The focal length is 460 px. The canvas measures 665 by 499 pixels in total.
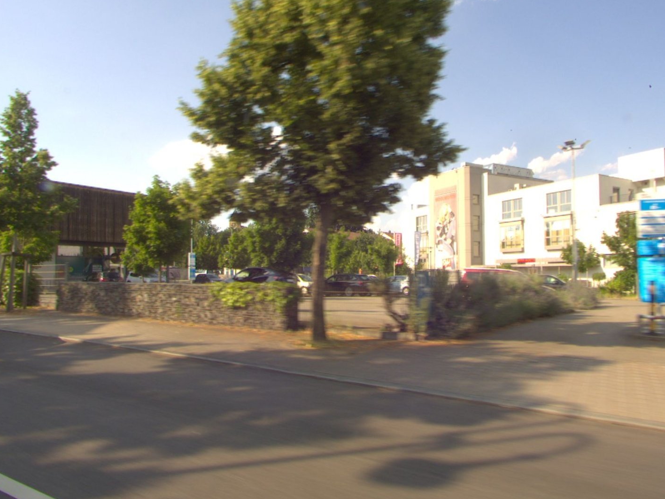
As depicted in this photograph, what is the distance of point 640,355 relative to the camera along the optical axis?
7.36 m

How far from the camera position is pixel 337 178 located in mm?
7183

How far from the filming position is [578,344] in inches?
338

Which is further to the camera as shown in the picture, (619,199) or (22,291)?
(619,199)

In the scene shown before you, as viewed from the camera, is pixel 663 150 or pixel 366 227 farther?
pixel 663 150

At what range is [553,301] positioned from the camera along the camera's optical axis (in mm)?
14834

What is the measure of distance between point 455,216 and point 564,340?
57632 mm

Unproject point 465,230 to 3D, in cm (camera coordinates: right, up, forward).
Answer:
(1827, 255, 6351)

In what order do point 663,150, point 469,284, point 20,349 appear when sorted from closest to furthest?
point 20,349, point 469,284, point 663,150

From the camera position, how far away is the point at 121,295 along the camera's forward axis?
38.8 ft

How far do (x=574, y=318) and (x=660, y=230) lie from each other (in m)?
3.80

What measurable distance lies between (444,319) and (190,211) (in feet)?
17.8

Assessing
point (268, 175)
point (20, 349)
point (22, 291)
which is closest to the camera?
point (20, 349)

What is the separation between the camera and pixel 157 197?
21708mm

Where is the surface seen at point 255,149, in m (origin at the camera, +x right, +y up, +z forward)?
(-1.40, 1.76, 8.47)

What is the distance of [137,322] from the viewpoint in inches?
419

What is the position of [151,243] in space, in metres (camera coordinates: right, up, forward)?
(-8.92, 0.29, 22.70)

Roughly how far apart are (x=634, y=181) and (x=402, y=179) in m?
54.8

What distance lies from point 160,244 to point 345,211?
46.8ft

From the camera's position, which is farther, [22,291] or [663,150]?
[663,150]

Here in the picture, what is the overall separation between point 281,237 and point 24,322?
18.1 m

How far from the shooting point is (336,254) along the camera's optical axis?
3401 cm

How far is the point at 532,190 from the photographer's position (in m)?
57.4
